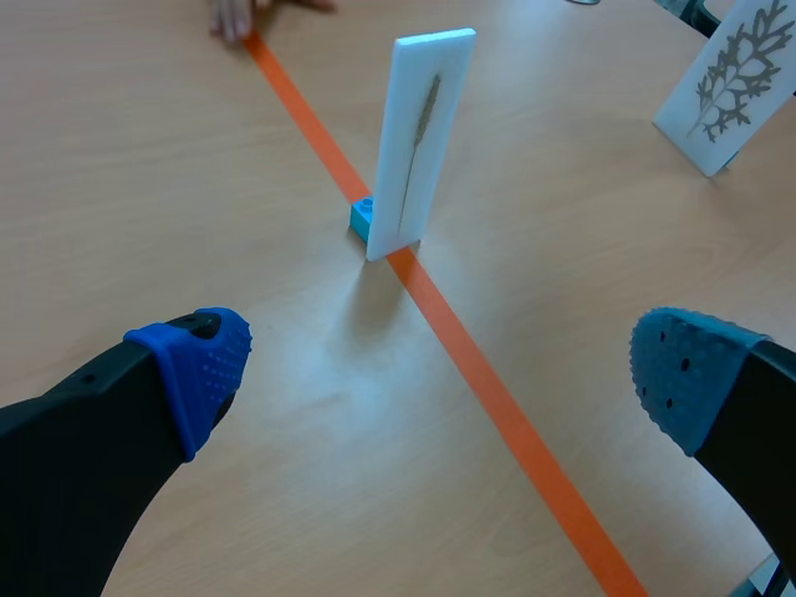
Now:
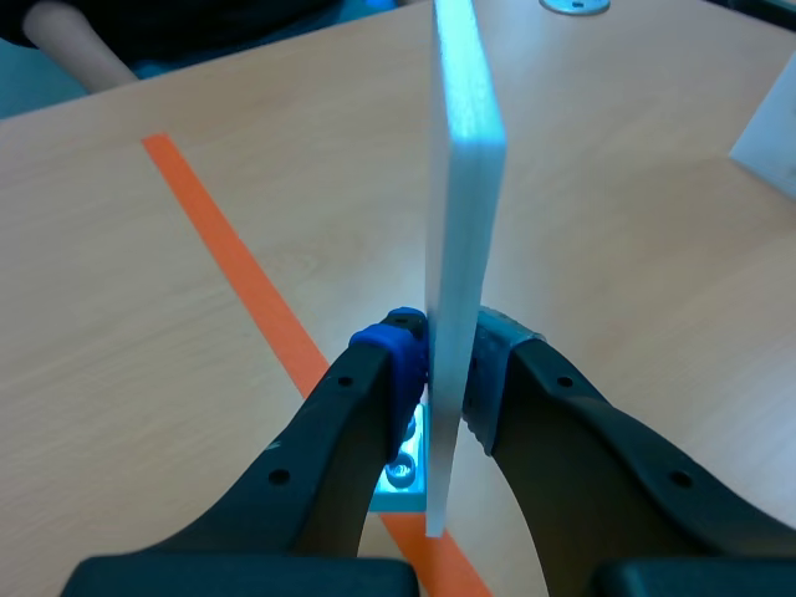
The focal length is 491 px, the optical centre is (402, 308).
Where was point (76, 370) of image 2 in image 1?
[192, 154]
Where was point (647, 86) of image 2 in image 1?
[609, 64]
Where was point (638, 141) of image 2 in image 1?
[593, 98]
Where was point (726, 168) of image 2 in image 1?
[648, 127]
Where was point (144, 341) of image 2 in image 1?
[239, 147]
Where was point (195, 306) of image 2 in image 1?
[273, 134]
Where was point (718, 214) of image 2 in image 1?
[633, 153]
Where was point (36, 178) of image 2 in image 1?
[147, 28]
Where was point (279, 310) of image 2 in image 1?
[331, 147]
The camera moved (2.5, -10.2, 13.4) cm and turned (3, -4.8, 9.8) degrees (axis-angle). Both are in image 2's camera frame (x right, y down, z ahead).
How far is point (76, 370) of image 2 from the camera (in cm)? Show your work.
In image 1: (192, 154)
Lens distortion: small
With the camera's turn undone = (192, 154) rotated by (-3, 4.8, -9.8) degrees = (222, 219)
Parallax in y = 219 - 370 = -151 px
Pixels from centre = 219 - 308 = -89 px
Depth = (focal length * move down - pixels from centre * move ahead) / parallax = (491 * (-10.2) - (-89) * 13.4) / (-151) = (-5008.2 - (-1192.6)) / (-151) = -3815.6 / (-151) = 25.3 cm
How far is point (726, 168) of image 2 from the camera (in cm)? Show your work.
In image 1: (648, 127)
Lens distortion: small
With the camera's turn undone = (648, 127) rotated by (-3, 4.8, -9.8) degrees = (662, 105)
Parallax in x = 662 - 726 = -64 px
Pixels from centre = 662 - 402 = 260 px
Depth = (focal length * move right - pixels from centre * move ahead) / parallax = (491 * 2.5 - 260 * 13.4) / (-64) = (1227.5 - 3484) / (-64) = -2256.5 / (-64) = 35.3 cm
